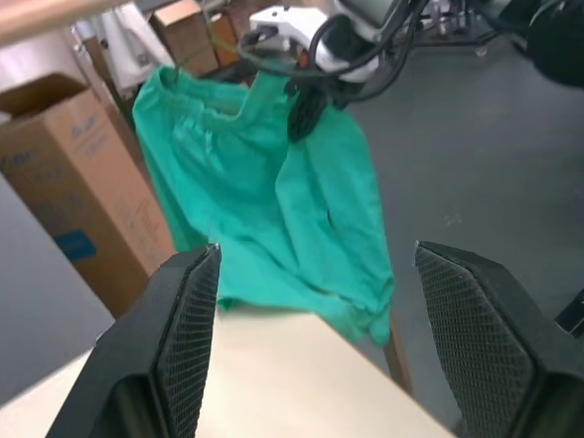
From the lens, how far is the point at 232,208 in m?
0.44

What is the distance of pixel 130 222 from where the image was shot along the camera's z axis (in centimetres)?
115.8

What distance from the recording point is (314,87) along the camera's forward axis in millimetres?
366

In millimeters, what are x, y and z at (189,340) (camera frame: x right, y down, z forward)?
(-19, 23, 74)

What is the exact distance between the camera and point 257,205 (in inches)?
17.61

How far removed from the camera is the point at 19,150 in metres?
0.94

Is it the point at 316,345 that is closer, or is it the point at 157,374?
the point at 157,374

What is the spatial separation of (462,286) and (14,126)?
1.10 metres

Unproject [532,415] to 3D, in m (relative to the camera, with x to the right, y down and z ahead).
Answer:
(0.039, 0.032, 0.063)

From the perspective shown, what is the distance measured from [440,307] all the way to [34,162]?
1.11 metres

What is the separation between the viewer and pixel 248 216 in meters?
0.45

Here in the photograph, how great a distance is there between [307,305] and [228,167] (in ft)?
0.55

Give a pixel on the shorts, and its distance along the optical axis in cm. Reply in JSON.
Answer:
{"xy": [266, 209], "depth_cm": 45.0}

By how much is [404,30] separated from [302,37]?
0.279 ft

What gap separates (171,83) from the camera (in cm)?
38.3

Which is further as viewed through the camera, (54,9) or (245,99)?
(245,99)

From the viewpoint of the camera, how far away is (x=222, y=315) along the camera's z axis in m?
0.41

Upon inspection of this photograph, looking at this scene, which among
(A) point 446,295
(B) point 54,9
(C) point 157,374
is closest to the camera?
(C) point 157,374
